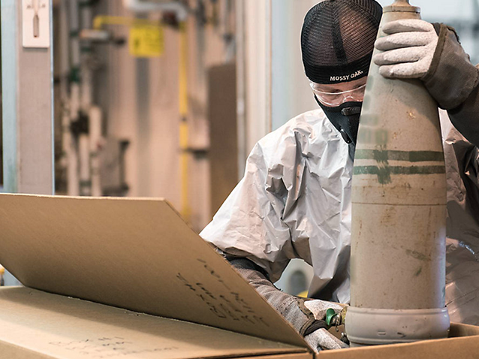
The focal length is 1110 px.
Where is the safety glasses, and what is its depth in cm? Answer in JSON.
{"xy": [338, 95], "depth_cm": 196.7}
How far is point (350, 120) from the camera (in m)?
1.960
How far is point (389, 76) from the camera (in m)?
1.553
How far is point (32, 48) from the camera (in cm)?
258.5
